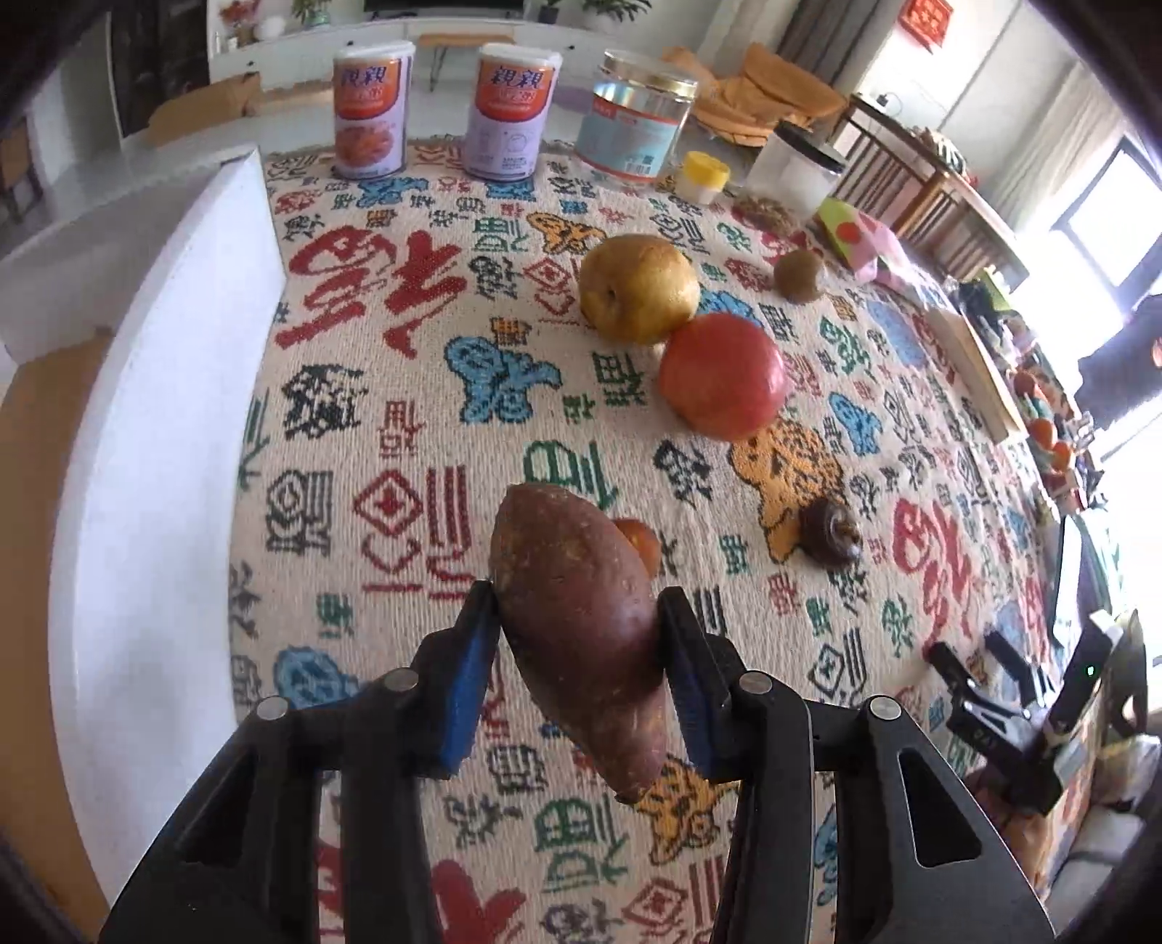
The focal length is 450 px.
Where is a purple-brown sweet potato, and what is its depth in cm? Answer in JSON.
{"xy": [574, 618], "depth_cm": 9.4}
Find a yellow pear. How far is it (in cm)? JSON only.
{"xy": [640, 287], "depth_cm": 21.0}
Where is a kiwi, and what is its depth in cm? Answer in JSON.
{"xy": [797, 274], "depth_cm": 30.8}
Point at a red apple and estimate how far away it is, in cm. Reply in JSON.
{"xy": [723, 375], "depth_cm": 20.2}
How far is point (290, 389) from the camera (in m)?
0.194
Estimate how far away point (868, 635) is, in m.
0.215
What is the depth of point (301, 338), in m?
0.207
